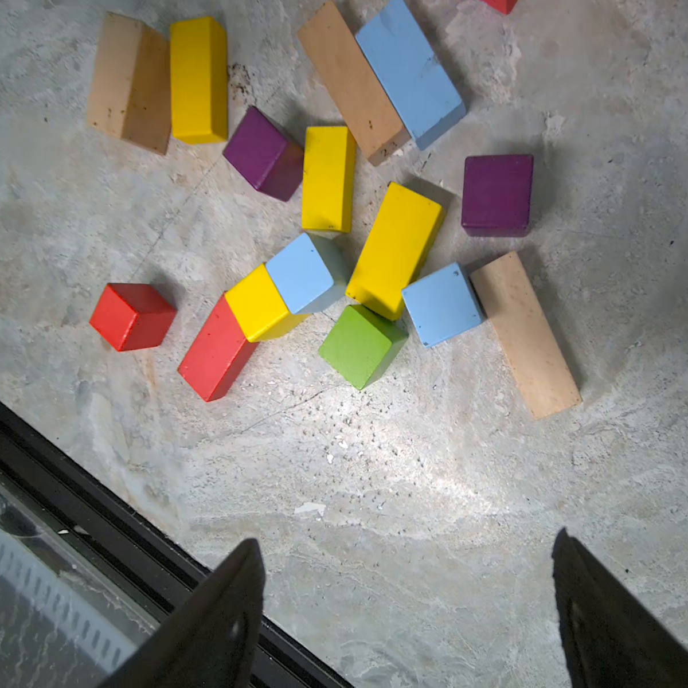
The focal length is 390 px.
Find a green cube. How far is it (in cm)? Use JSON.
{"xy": [364, 340], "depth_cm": 19.2}
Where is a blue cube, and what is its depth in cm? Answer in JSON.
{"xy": [441, 302], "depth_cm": 18.1}
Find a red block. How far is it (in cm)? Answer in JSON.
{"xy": [132, 319], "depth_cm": 23.1}
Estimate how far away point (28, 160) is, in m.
0.282
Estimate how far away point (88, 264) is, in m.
0.275
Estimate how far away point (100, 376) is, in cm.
28.1
